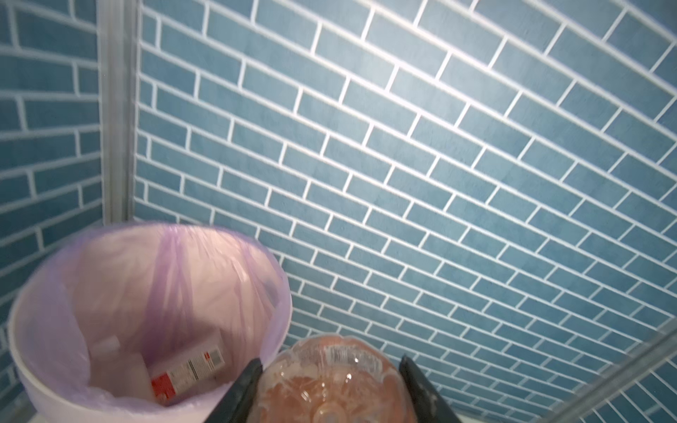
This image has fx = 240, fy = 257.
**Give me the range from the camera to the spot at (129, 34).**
34.7cm.

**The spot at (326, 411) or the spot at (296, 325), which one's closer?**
The spot at (326, 411).

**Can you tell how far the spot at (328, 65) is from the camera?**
35.8cm.

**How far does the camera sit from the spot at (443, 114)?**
38.0cm.

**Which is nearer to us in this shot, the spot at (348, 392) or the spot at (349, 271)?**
The spot at (348, 392).

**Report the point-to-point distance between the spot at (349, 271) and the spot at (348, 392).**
43.7cm.

